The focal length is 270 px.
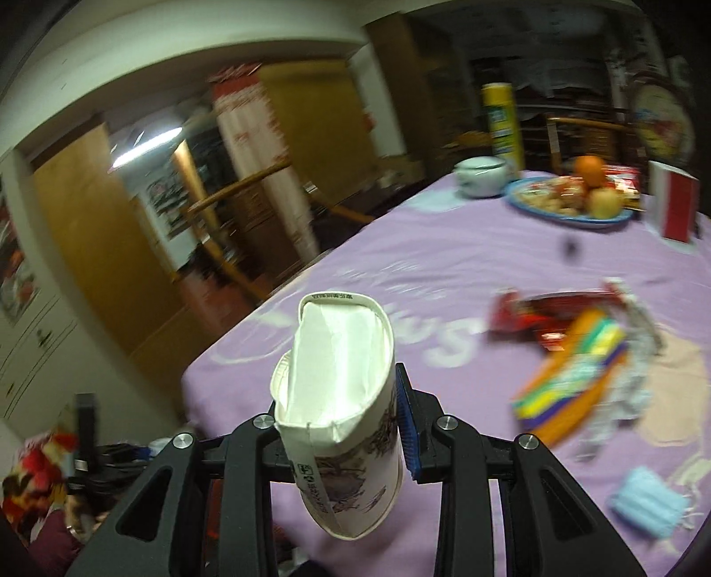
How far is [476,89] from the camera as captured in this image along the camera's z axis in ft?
11.739

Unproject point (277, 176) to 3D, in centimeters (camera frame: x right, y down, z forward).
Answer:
(-55.9, -87.3, 171.4)

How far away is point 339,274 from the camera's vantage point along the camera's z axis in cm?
45.4

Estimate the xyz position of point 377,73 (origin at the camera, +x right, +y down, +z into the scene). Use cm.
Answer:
(18.3, -209.1, 185.1)

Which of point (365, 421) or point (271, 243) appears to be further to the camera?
point (271, 243)

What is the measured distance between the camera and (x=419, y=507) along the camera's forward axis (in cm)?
14.3

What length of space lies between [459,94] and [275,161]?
2307mm

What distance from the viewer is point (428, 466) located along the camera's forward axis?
2.49 inches

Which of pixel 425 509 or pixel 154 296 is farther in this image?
pixel 154 296

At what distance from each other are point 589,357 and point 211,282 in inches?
157.42

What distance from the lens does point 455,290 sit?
336 millimetres

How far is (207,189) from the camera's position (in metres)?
3.162

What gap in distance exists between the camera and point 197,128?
2632 millimetres

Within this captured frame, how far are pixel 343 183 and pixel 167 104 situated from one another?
205.2 cm

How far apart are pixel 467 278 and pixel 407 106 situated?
7.714 ft

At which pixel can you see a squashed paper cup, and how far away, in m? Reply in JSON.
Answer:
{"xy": [342, 412], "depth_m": 0.066}

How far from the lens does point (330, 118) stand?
193.2cm

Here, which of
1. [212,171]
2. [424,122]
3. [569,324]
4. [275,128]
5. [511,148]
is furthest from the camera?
[212,171]

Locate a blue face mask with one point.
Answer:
(649, 501)
